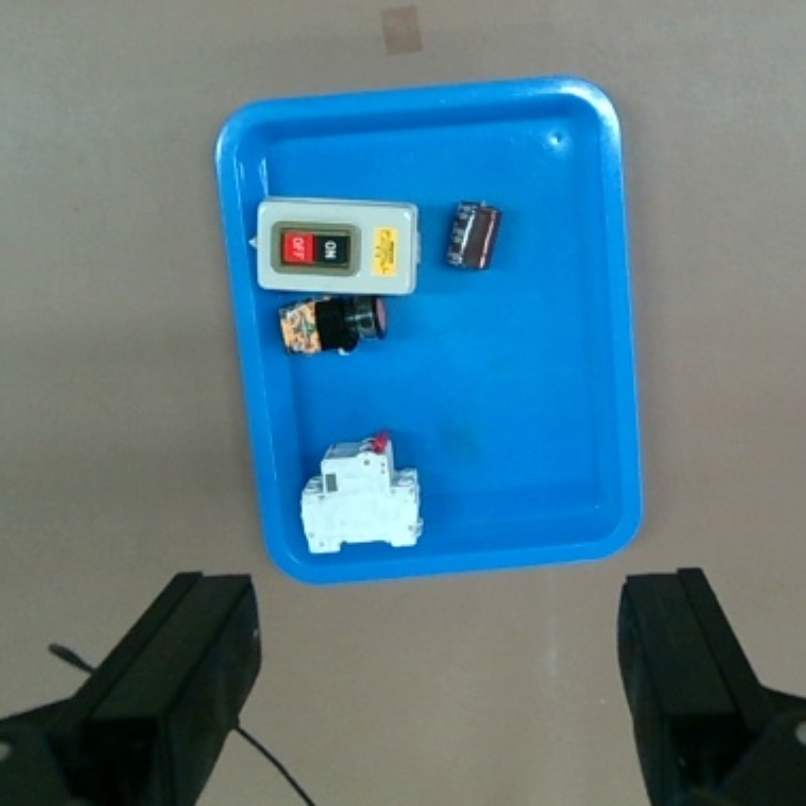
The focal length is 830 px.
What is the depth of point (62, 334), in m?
0.573
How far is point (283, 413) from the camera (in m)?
0.569
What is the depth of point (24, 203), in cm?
55.9
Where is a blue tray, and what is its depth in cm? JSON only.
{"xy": [500, 375], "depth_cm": 58.6}
